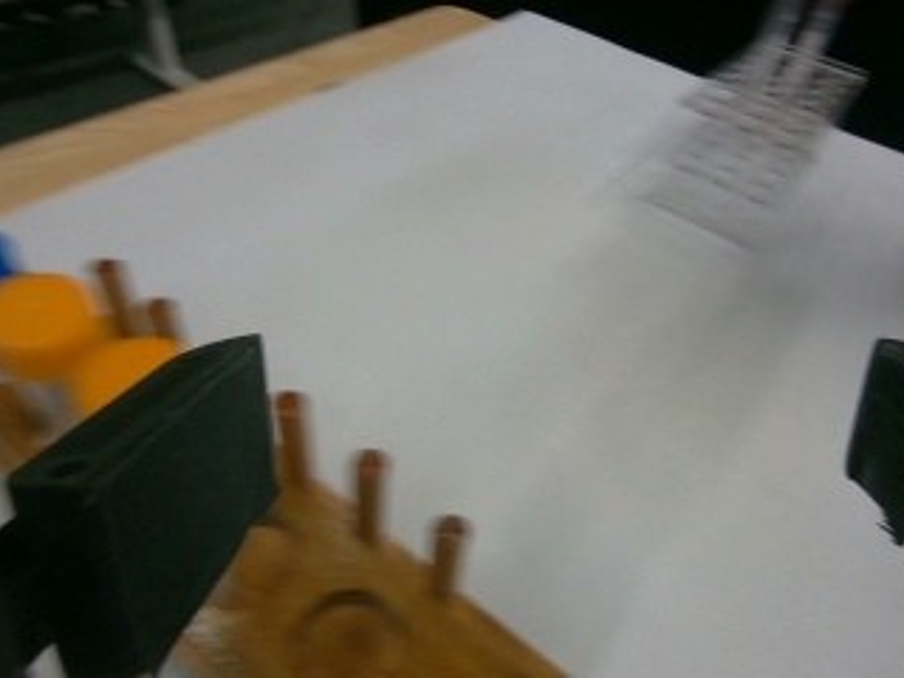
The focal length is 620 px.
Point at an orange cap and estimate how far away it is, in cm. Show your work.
Pixel: (35, 317)
Edge pixels: (38, 275), (38, 379)
Size in pixels = 379 - 275 = 104 px
Actual size: about 2.1 cm
Depth = focal length * actual size / size in pixels = 620 * 2.1 / 104 = 12.5 cm
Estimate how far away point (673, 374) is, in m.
0.306
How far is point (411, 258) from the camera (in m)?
0.341
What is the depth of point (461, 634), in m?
0.194
